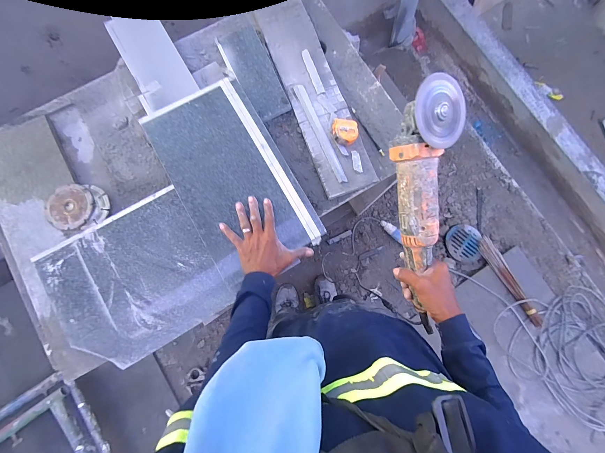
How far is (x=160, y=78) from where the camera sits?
659 mm

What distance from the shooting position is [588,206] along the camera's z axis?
152.9 centimetres

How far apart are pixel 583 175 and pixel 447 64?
0.97 metres

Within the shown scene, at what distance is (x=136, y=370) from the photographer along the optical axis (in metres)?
1.26

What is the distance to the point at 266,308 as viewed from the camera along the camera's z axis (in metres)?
0.51

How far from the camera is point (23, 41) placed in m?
0.94

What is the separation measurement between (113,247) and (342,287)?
3.351 feet

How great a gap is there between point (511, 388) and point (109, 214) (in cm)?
173.6

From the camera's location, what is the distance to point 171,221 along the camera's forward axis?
619mm

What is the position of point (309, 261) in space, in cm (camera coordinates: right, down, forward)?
(3.6, 17.6, 139.3)

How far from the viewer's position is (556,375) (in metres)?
1.28

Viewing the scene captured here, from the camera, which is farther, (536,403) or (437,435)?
(536,403)

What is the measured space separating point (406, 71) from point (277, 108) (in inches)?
52.65

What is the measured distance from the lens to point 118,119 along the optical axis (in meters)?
0.67

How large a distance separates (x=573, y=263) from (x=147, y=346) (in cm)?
194.1

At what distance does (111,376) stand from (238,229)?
113.0 cm

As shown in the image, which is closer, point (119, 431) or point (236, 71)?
point (236, 71)

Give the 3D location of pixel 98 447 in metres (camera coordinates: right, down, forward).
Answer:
(-0.814, 0.880, 1.103)

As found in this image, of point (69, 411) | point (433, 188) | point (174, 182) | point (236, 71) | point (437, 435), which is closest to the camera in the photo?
point (437, 435)

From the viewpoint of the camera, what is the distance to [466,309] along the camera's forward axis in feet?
4.46

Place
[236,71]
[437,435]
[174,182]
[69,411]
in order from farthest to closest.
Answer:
1. [69,411]
2. [236,71]
3. [174,182]
4. [437,435]

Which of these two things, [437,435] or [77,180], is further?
[77,180]

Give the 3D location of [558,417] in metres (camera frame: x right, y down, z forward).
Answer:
(1.151, 0.859, 1.245)
